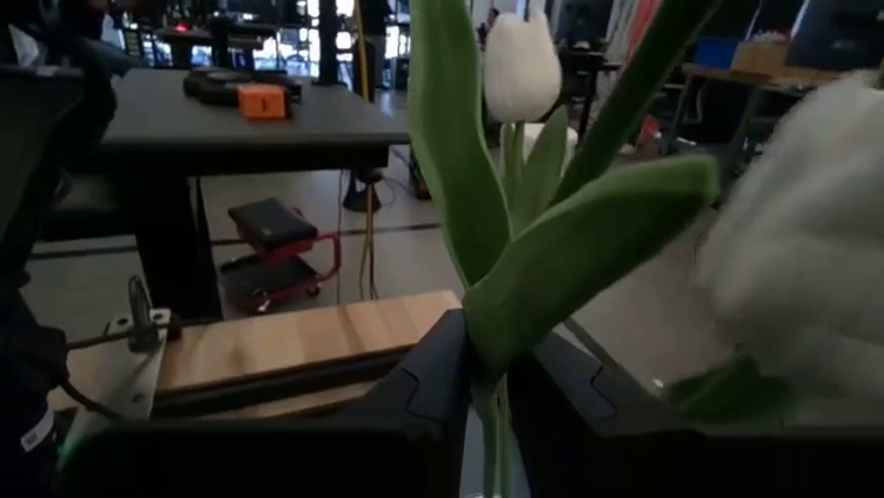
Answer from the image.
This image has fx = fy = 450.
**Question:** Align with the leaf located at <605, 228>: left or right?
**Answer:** Pretty sure it's right.

